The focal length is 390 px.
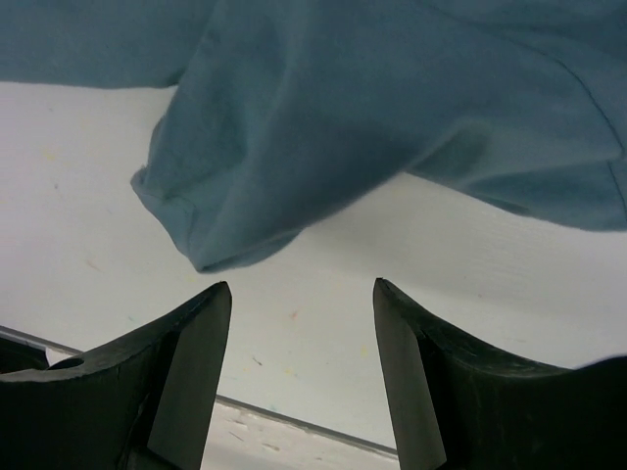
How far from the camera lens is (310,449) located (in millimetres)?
364

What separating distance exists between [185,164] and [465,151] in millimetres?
120

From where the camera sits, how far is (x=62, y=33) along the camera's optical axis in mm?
170

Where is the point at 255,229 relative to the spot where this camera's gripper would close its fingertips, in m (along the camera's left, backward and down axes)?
(0.022, -0.027, -0.023)

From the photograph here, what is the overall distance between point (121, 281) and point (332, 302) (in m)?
0.16

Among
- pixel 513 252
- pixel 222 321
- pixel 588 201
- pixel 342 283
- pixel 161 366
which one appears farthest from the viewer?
pixel 342 283

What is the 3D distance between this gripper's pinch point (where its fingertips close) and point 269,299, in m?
0.11

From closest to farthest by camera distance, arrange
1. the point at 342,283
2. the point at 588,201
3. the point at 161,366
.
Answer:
1. the point at 161,366
2. the point at 588,201
3. the point at 342,283

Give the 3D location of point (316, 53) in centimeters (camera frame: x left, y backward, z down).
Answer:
(-0.1, -14.0, -6.7)

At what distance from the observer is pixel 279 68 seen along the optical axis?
0.482ft

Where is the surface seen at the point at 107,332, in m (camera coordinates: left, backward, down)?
(0.179, -0.330, 0.081)

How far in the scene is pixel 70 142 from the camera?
0.22m

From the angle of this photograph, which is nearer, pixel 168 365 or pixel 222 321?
pixel 168 365

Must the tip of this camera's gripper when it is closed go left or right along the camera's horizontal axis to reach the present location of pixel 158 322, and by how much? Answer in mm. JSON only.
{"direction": "left", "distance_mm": 35}

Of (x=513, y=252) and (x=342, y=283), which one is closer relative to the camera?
(x=513, y=252)

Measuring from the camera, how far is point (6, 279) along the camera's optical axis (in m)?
0.32

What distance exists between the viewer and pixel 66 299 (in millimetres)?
315

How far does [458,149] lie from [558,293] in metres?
0.10

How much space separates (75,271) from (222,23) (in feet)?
0.76

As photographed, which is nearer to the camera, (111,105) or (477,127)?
(477,127)

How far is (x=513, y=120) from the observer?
14.4 cm

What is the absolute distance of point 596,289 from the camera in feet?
0.63

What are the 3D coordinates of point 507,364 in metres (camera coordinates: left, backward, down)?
(-0.035, -0.069, 0.023)

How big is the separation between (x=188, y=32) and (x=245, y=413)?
0.31 m

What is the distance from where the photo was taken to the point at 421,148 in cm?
15.3

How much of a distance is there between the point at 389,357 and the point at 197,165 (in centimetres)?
11.6

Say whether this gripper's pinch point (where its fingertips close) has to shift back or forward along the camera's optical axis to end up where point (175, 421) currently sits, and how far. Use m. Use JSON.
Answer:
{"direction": "back", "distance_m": 0.059}
